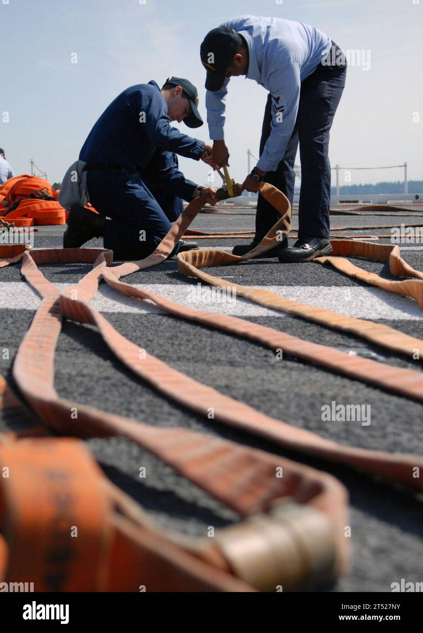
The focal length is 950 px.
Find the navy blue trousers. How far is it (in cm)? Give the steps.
Position in the image: (311, 154)
Opposite edges: (299, 236), (322, 65)
Apparent size = √((322 - 299)² + (236 - 65)²) = 173 px
Actual size ≈ 90.6 cm
Distance from the camera = focal length × actual size / apparent size = 950 × 90.6 / 173 = 497.5 cm
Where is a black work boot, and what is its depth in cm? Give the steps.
Position in the image: (306, 250)
Opposite edges: (279, 257), (330, 243)
Apparent size = √((330 - 279)² + (257 - 243)²) = 53 px
Actual size ≈ 27.4 cm
Distance from the camera = focal length × actual size / apparent size = 950 × 27.4 / 53 = 491.1 cm
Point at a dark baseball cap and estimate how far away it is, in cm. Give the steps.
Position in the image: (218, 55)
Opposite edges: (211, 90), (224, 27)
Apparent size = √((224 - 211)² + (90 - 27)²) = 64 px
Actual size ≈ 32.5 cm
Distance from the camera = focal length × actual size / apparent size = 950 × 32.5 / 64 = 482.4 cm
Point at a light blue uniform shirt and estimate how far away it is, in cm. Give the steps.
Position in the image: (274, 73)
Opposite edges: (259, 168), (289, 20)
Apparent size = √((289 - 259)² + (168 - 20)²) = 151 px
Actual size ≈ 76.2 cm
Distance from the camera = focal length × actual size / apparent size = 950 × 76.2 / 151 = 479.4 cm
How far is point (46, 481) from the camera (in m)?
2.266
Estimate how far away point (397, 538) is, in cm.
236.4
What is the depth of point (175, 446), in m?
2.438
